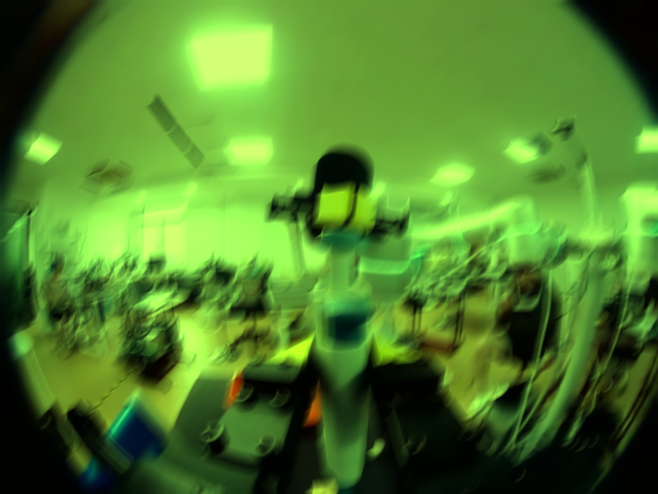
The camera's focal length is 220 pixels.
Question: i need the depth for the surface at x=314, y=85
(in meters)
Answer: 1.50m

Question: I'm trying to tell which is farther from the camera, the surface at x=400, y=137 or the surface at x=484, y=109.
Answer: The surface at x=400, y=137

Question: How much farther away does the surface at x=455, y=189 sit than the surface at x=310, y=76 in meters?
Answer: 3.36m

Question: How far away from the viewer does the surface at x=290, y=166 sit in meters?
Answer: 3.59m

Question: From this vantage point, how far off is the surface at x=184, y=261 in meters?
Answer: 4.46m

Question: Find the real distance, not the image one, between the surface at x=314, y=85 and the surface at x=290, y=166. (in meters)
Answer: 2.19m

